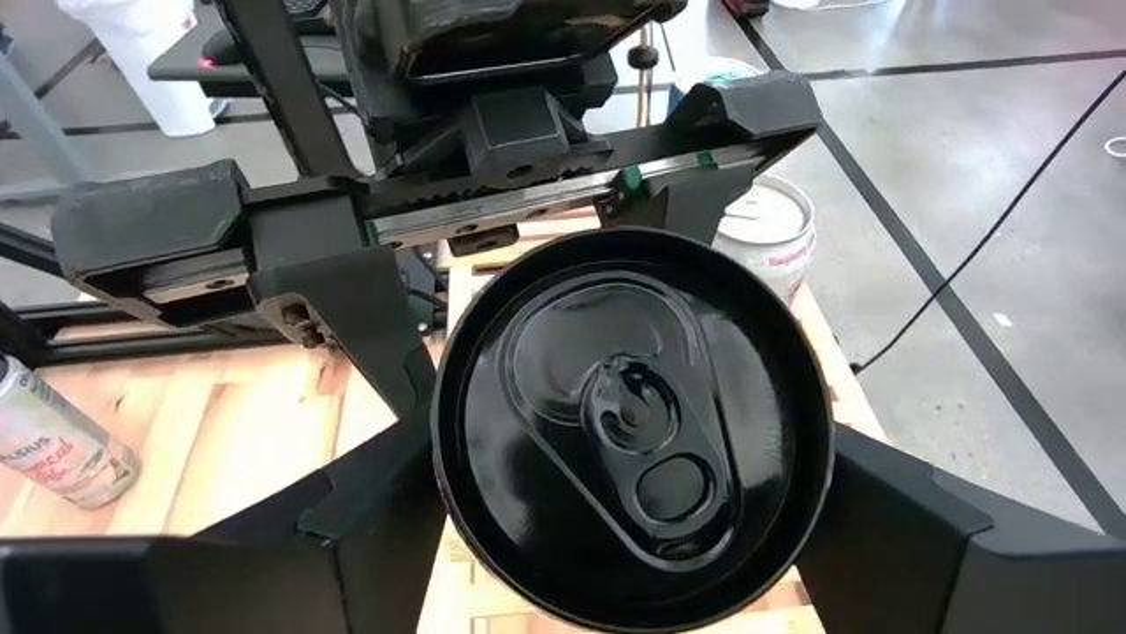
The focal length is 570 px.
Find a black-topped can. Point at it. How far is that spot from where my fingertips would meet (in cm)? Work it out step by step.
Where the fingertips would meet: at (613, 416), depth ≈ 10.9 cm
Black-topped can: at (630, 421), depth ≈ 7.9 cm
Forward = object depth - fingertip depth = 7.9 - 10.9 = -3.0 cm
Right of the fingertips ≈ -0.1 cm
Down from the fingertips ≈ -0.4 cm
Distance = √(forward² + right² + down²) = √((-3.0)² + (-0.1)² + (-0.4)²) = 3.0 cm
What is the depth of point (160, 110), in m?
2.32
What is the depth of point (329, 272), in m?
0.11
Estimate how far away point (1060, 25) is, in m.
2.82
